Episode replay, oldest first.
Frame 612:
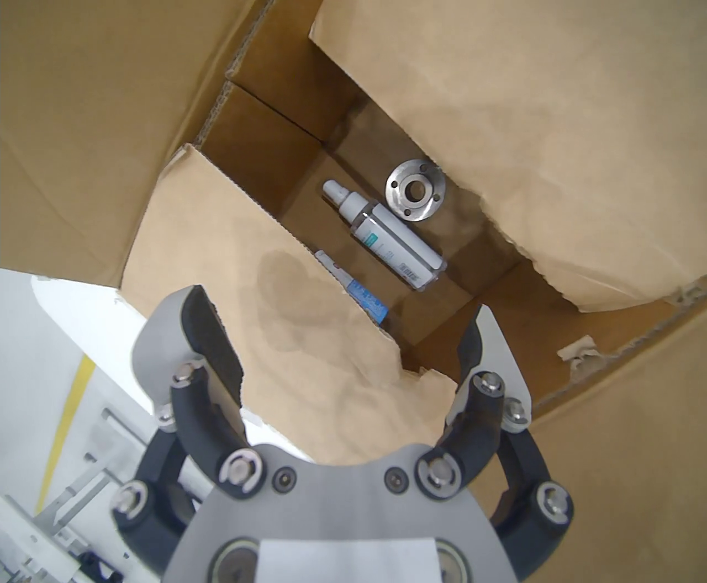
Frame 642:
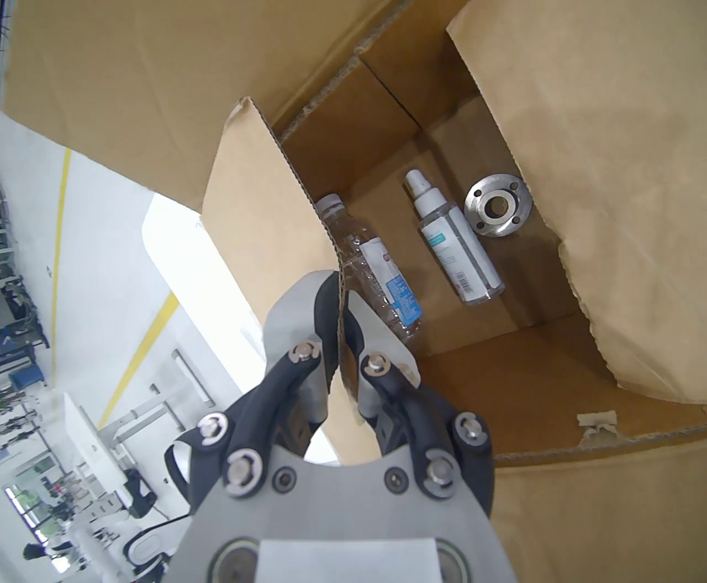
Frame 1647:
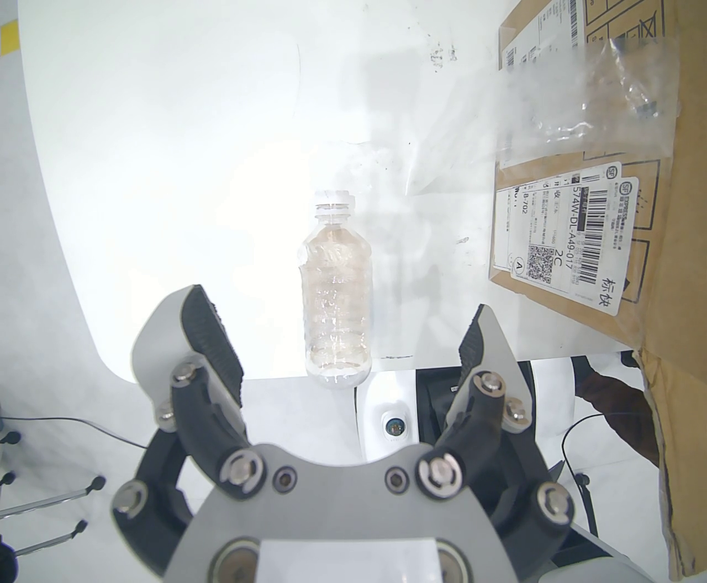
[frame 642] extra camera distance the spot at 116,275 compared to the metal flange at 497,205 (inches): 66.6
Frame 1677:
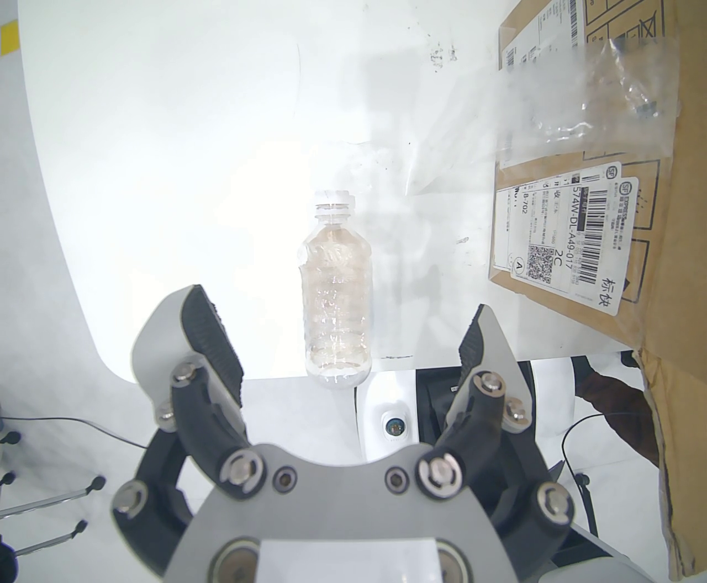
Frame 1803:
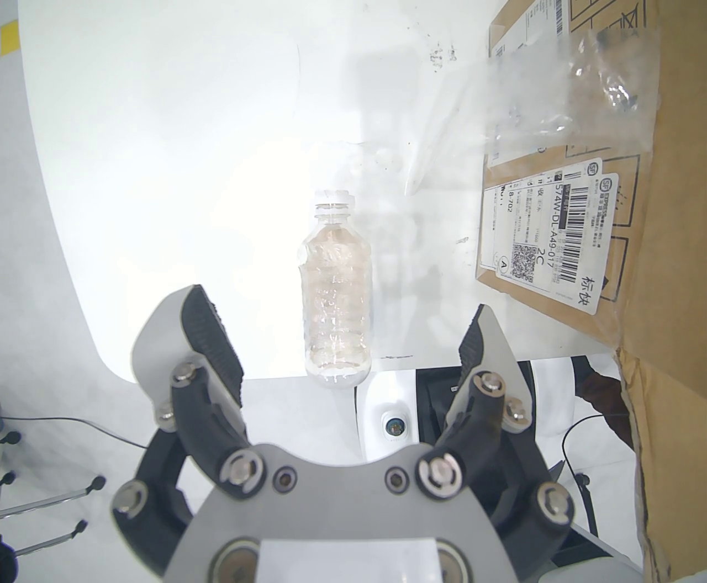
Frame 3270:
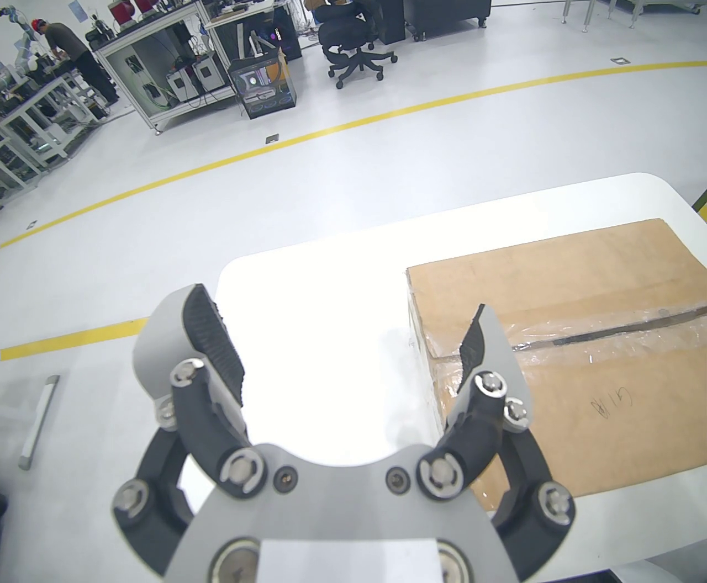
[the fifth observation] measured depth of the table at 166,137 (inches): 9.5
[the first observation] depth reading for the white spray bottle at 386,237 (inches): 9.6
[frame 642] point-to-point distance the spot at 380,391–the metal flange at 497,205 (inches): 9.1
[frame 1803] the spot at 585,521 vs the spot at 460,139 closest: spot at 460,139
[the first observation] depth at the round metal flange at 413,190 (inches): 10.1
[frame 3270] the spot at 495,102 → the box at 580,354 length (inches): 88.9
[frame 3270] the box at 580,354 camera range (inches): 9.1
